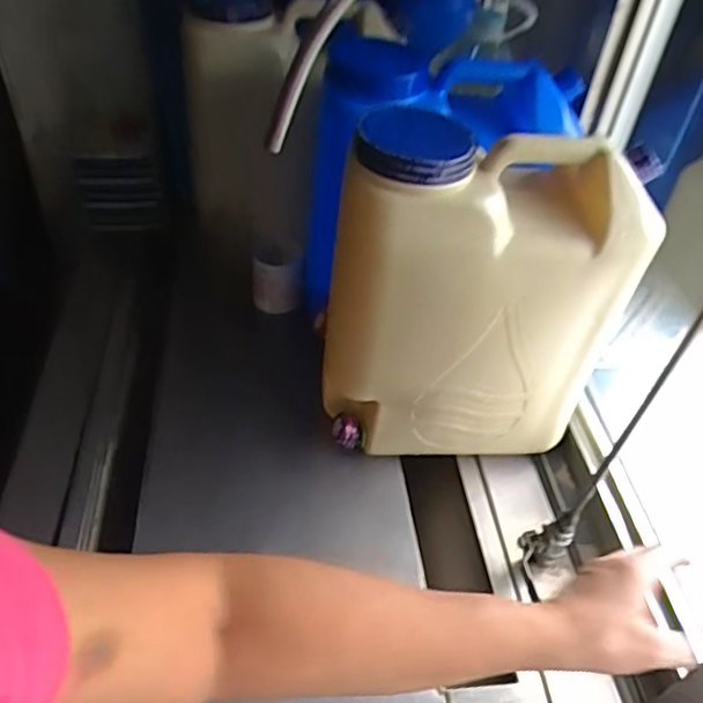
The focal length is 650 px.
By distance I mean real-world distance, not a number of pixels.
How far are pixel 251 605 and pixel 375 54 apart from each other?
0.66 meters

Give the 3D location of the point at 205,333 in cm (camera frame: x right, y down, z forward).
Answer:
(-30.9, -3.8, 137.7)

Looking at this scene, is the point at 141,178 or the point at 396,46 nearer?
the point at 396,46

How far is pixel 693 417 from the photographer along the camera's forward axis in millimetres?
1153

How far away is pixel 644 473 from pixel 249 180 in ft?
2.38

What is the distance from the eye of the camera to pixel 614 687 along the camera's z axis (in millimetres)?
684

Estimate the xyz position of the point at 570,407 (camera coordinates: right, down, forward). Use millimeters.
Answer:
(282, 72, 838)

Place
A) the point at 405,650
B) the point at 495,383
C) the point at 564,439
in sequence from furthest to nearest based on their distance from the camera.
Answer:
the point at 564,439
the point at 495,383
the point at 405,650

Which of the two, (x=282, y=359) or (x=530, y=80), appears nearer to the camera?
(x=530, y=80)

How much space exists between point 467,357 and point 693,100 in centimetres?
53.5

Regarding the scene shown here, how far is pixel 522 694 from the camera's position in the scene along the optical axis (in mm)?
672

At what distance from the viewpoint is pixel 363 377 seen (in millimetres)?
767

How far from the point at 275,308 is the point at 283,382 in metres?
0.32

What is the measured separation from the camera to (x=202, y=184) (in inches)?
41.76

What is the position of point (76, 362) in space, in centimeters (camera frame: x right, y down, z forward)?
(-61.9, 2.5, 146.7)

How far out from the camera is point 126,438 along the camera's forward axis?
151.0cm

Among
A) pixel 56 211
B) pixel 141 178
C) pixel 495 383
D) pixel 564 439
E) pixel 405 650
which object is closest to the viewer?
pixel 405 650

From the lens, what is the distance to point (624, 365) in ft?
3.75

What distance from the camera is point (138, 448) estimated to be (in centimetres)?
150.2

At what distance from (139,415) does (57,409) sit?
0.660 ft

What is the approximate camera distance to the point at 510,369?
2.413 feet

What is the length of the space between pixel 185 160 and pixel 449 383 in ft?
1.94

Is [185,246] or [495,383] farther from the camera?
[185,246]
